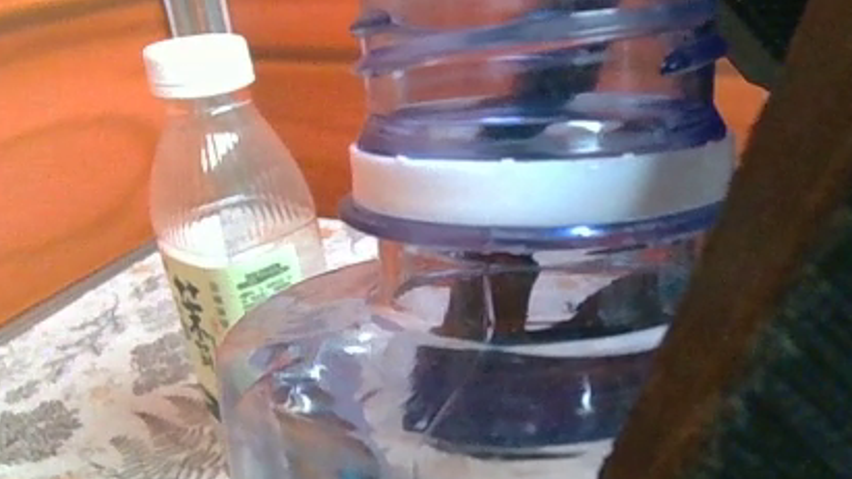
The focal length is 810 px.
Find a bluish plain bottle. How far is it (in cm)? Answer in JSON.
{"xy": [496, 469], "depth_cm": 6.0}
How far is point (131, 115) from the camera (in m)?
0.66
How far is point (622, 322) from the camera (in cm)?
7.3
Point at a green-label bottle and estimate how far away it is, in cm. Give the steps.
Position in the image: (226, 220)
Edge pixels: (155, 230), (306, 185)
Span in pixels = sqrt((306 - 155)^2 + (230 - 185)^2) = 158 px
Physical span: about 6.6 cm
Distance from the camera = focal length * physical span / span in pixels = 810 * 6.6 / 158 = 33.8 cm
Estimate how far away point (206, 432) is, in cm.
42.5
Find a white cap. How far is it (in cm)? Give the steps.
Position in the image: (202, 65)
Edge pixels: (148, 74), (250, 59)
Span in pixels = sqrt((250 - 148)^2 + (74 - 59)^2) = 103 px
Physical span: about 3.9 cm
Distance from the camera = focal length * physical span / span in pixels = 810 * 3.9 / 103 = 30.7 cm
